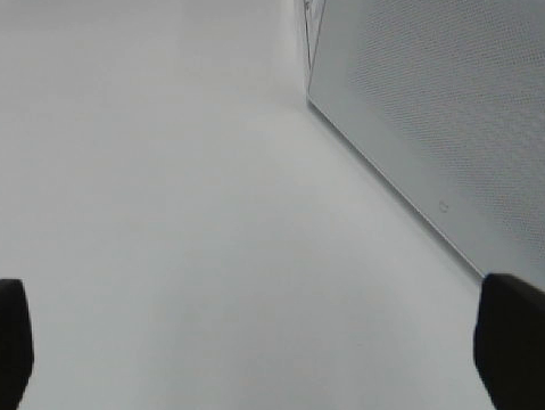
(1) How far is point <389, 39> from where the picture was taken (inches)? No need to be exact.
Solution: The depth is 16 inches.
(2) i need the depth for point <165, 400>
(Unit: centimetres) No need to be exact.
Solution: About 33 centimetres from the camera.
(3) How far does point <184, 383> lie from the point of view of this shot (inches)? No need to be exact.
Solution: Somewhere near 13 inches.
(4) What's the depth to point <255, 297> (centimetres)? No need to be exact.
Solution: About 38 centimetres.
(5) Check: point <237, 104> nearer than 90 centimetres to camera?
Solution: Yep.
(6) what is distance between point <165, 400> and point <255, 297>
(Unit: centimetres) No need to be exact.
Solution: Estimated: 9 centimetres.
